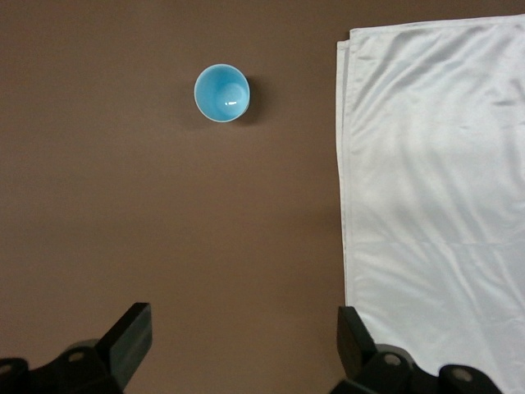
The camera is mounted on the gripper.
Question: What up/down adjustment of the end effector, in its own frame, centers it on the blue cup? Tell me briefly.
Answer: Estimate: 203 mm up.

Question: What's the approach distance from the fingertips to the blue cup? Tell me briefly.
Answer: 357 mm or so.

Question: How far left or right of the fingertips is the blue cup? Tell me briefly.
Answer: 59 mm to the left.

